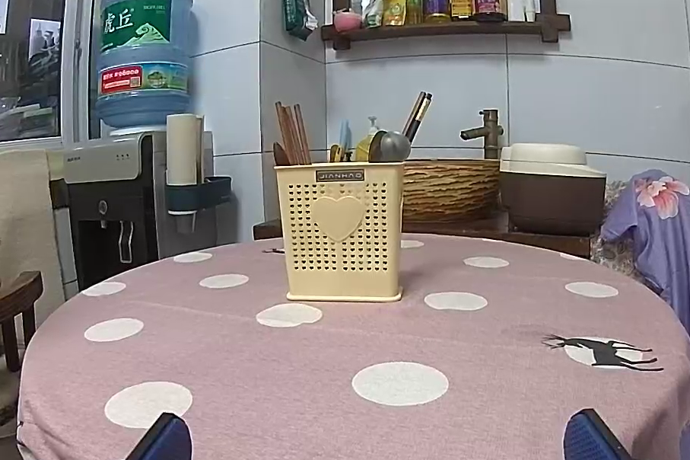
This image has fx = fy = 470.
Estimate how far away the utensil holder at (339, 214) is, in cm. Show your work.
True size ≈ 13.2 cm
Edge pixels: (283, 232), (400, 232)
Size in pixels = 400 - 283 = 117 px
Distance = focal length * true size / size in pixels = 470 * 13.2 / 117 = 53.0 cm
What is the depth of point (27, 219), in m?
0.949
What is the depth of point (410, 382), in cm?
34.5
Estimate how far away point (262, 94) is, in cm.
112.9
